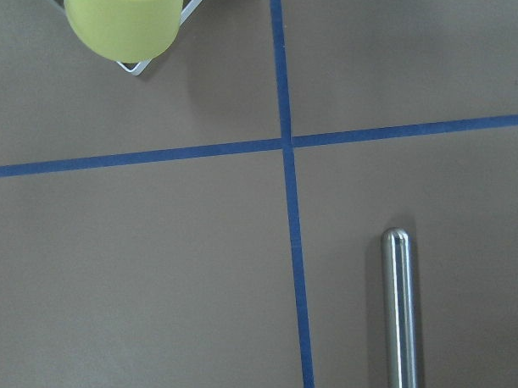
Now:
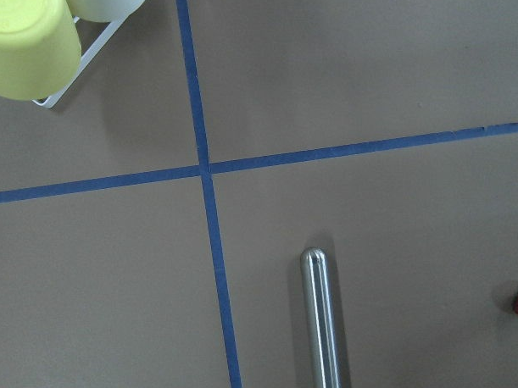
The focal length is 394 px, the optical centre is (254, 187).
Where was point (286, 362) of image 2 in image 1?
[360, 342]
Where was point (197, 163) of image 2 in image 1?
[279, 136]
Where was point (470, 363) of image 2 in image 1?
out of view
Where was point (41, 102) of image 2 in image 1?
[131, 69]
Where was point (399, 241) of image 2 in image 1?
[486, 226]
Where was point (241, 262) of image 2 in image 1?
[319, 238]
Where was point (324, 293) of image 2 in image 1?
[405, 275]
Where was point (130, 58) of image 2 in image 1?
[217, 25]
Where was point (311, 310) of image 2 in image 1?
[390, 291]
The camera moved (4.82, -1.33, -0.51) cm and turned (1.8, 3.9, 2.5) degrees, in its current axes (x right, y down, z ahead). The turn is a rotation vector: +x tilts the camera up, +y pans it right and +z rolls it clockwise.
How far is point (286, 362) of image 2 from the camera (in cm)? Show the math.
Same point in image 1: (360, 342)
Lens distortion: small
Without the rotation = (360, 342) rotated by (-1.8, -3.9, -2.5) degrees = (340, 350)
Shift in x = 340 - 286 = 54 px
Pixels from centre = 340 - 254 = 86 px
Depth = (focal length * move right - pixels from centre * move ahead) / shift = (394 * 4.82 - 86 * (-0.51)) / 54 = (1899.08 - (-43.86)) / 54 = 1942.94 / 54 = 36.0 cm
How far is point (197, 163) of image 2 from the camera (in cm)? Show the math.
Same point in image 1: (279, 136)
Lens distortion: small
Without the rotation = (279, 136) rotated by (-1.8, -3.9, -2.5) degrees = (250, 148)
Shift in x = 250 - 197 = 53 px
Pixels from centre = 250 - 254 = -4 px
Depth = (focal length * move right - pixels from centre * move ahead) / shift = (394 * 4.82 - (-4) * (-0.51)) / 53 = (1899.08 - 2.04) / 53 = 1897.04 / 53 = 35.8 cm
